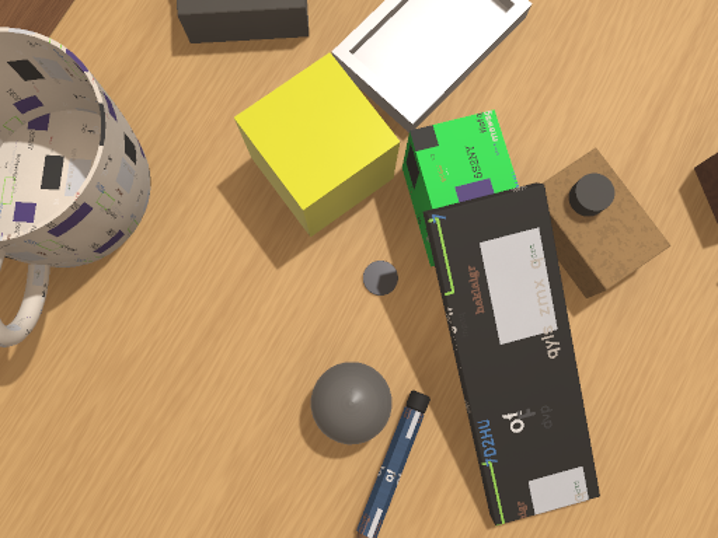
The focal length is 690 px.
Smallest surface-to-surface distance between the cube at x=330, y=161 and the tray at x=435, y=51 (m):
0.016
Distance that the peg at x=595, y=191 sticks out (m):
0.011
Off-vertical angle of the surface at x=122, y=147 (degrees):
1
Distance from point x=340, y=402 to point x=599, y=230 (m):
0.154
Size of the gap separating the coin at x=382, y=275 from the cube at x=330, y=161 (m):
0.031
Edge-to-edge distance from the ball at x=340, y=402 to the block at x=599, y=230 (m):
0.114
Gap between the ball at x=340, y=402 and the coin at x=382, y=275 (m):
0.040
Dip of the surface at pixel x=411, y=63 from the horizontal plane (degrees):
0
